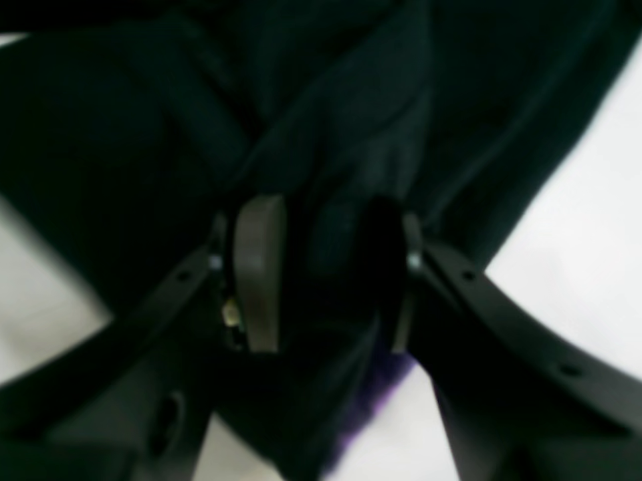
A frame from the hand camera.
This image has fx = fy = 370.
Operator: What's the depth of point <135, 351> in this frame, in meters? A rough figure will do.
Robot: 0.06 meters
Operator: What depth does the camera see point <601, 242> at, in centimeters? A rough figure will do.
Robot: 13 centimeters
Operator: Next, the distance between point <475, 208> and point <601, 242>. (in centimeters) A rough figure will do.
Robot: 5 centimeters
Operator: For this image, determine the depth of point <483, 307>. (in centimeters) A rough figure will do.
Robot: 7 centimeters
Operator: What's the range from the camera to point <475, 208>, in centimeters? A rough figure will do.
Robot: 13 centimeters
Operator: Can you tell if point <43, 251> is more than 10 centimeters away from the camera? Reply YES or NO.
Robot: YES
